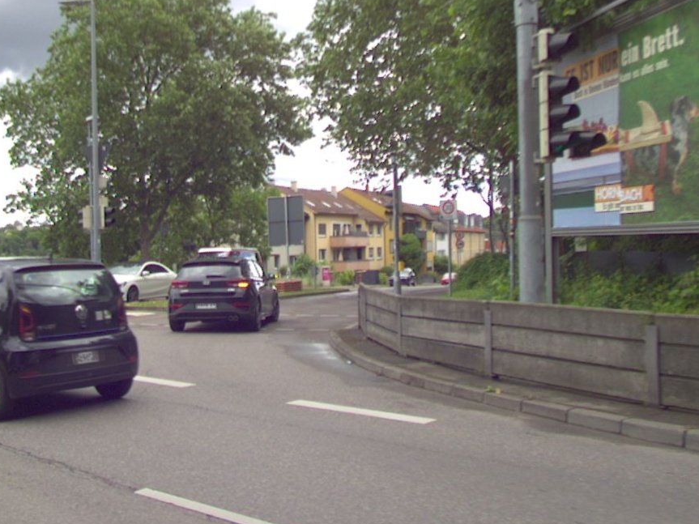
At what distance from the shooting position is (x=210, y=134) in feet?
128

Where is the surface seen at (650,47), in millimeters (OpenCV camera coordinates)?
(3631, -2587, 10705)

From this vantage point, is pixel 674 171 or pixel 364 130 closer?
pixel 674 171

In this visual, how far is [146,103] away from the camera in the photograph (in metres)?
43.5

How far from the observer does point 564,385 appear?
804 cm

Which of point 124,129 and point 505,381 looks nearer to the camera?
point 505,381

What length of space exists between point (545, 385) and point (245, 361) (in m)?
4.16

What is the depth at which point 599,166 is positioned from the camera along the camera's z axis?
11.9m

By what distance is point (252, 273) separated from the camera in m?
16.0

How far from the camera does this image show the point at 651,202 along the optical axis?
1082cm

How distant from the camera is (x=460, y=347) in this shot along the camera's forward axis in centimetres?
939

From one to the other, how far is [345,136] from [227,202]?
51.9 ft

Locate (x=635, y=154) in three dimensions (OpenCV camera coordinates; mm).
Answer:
(3554, -1337, 11034)

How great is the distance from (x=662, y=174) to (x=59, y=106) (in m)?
34.0

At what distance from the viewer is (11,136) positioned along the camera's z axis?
4261cm

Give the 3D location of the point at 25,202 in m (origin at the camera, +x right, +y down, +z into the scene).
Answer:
(-16.54, -2.99, 39.24)

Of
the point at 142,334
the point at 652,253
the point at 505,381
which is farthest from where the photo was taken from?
the point at 652,253

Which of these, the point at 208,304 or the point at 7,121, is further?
the point at 7,121

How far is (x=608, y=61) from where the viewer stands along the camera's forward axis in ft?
38.2

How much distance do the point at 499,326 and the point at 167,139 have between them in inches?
1260

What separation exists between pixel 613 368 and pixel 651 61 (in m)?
4.77

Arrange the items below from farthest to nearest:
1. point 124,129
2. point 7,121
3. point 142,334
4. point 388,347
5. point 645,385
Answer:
point 7,121 → point 124,129 → point 388,347 → point 645,385 → point 142,334

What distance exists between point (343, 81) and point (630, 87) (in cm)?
2325
